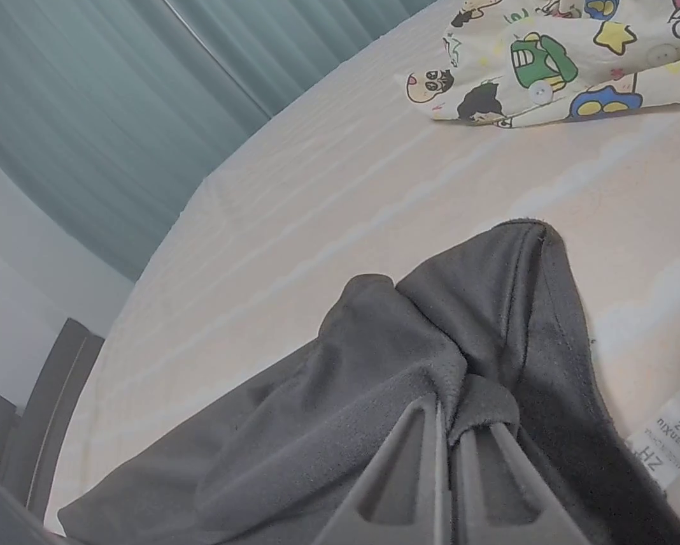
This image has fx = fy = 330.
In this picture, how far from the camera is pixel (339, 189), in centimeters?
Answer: Around 31.7 cm.
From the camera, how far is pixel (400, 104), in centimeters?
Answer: Around 35.2 cm.
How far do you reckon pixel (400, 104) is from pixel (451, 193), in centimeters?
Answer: Around 21.4 cm.
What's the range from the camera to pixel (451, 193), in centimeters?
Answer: Around 19.6 cm.
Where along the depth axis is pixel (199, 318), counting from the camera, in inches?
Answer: Around 14.6 in.
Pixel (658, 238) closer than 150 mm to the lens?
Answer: Yes.
